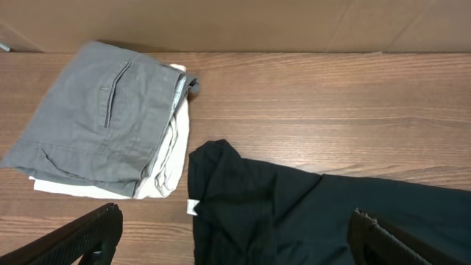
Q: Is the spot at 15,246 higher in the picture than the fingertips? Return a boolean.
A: False
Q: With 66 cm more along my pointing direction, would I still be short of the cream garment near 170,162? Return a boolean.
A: False
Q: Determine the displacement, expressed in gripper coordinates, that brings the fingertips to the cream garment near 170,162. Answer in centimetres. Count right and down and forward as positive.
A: -12.8, 18.2, 31.9
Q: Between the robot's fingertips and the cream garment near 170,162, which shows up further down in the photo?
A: The robot's fingertips
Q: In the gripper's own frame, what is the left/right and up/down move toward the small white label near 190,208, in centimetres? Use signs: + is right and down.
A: -8.8, 26.2
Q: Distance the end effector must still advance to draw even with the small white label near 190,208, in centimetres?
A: 27.9
